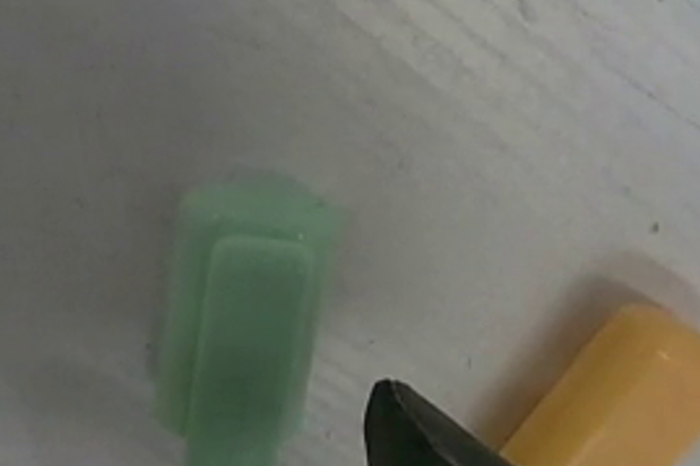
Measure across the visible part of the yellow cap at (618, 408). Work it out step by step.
True span ≈ 2.4 cm
Opposite edges: (568, 367), (681, 459)
Span in pixels = √((681 − 568)² + (459 − 367)²) = 146 px
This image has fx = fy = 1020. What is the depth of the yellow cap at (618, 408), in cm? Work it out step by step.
Depth = focal length × true span ÷ span in pixels = 1020 × 2.4 ÷ 146 = 16.8 cm
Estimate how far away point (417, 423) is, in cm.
12.1
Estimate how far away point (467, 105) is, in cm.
15.5
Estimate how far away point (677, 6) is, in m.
0.151
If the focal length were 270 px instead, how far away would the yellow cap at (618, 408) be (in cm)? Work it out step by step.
Depth = focal length × true span ÷ span in pixels = 270 × 2.4 ÷ 146 = 4.4 cm
